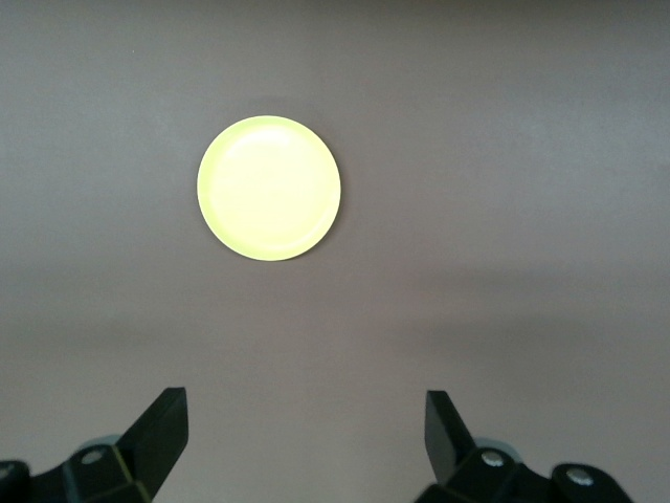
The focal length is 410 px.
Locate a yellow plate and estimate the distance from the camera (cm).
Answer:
(269,187), 53.4 cm
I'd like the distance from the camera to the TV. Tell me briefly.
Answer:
No TV in view, so I can't say.
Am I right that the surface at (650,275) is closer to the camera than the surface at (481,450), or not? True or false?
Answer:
false
